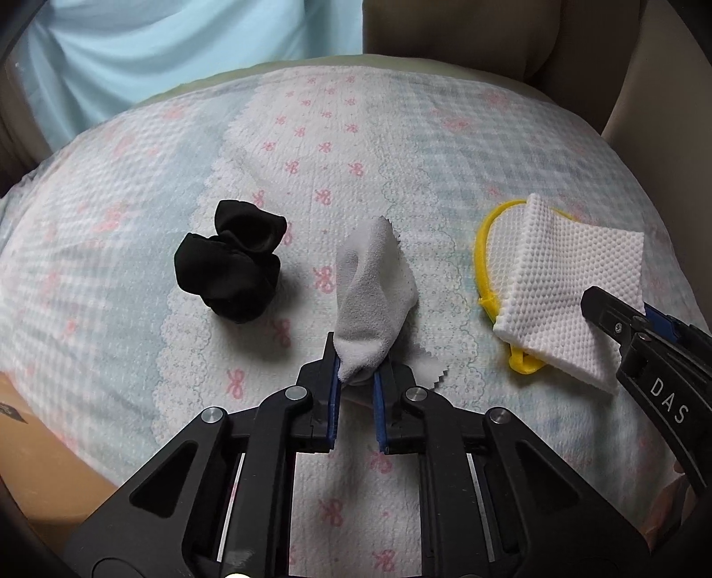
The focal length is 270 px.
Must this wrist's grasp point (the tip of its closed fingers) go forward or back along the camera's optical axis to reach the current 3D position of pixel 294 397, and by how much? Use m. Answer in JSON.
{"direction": "back", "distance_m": 0.055}

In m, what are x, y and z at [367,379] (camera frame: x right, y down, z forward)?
(0.004, 0.041, 0.098)

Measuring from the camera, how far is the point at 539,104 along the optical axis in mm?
292

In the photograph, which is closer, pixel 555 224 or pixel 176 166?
pixel 555 224

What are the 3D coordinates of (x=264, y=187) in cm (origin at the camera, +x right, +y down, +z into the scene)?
(-6.7, -6.2, 18.7)

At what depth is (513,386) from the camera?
119 millimetres

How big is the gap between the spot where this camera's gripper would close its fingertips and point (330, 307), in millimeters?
25

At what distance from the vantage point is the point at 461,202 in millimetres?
181

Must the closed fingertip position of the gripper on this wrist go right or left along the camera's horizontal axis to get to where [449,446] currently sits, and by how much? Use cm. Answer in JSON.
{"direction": "right", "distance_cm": 2.3}

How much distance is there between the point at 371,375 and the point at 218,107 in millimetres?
346

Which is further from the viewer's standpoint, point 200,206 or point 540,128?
point 540,128

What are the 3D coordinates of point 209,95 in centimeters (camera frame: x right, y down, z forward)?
(-20.9, -25.1, 28.9)

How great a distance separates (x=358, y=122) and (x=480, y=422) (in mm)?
251

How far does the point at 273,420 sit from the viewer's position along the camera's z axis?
0.065 metres

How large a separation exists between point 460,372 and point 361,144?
0.186 meters

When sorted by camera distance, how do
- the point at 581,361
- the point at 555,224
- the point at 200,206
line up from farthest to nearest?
the point at 200,206 → the point at 555,224 → the point at 581,361

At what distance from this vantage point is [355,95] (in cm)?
26.3

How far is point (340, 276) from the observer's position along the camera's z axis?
0.120 m

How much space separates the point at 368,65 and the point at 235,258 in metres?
0.373

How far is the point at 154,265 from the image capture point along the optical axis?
15.7 centimetres

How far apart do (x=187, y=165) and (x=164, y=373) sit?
188 millimetres

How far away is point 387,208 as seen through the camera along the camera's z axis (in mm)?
177

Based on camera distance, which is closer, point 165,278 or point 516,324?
point 516,324

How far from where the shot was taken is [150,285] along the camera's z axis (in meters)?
0.149

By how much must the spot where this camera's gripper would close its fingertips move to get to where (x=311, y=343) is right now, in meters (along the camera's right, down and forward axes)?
(-0.023, 0.001, 0.004)

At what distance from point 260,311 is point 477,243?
0.419ft

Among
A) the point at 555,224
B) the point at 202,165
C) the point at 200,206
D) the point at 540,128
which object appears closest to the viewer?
the point at 555,224
